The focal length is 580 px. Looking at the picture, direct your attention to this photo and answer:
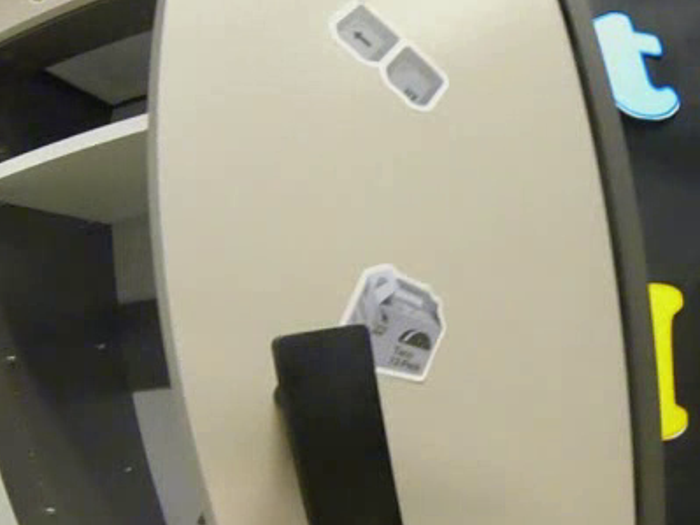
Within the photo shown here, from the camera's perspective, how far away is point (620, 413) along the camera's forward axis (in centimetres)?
30.2

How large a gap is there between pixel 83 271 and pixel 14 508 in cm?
30.6

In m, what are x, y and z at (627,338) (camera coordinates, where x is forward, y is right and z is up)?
(0.310, 0.168, -0.049)

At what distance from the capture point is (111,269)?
0.661 metres

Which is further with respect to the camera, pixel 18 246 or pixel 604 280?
pixel 18 246

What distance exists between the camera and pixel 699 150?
98.7cm

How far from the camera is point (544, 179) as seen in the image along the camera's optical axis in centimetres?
30.3

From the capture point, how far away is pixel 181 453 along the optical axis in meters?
0.644

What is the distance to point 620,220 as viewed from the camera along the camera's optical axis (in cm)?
31.6

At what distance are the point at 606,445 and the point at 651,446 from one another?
36mm

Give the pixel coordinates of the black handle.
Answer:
(353, 510)

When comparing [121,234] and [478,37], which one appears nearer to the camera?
[478,37]

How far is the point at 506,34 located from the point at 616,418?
27.7 centimetres

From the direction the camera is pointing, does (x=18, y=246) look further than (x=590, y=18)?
Yes

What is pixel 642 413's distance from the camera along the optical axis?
30.2 centimetres

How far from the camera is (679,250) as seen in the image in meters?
0.955

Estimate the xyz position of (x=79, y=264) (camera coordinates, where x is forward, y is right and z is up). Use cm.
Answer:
(58.3, -30.5, 0.9)
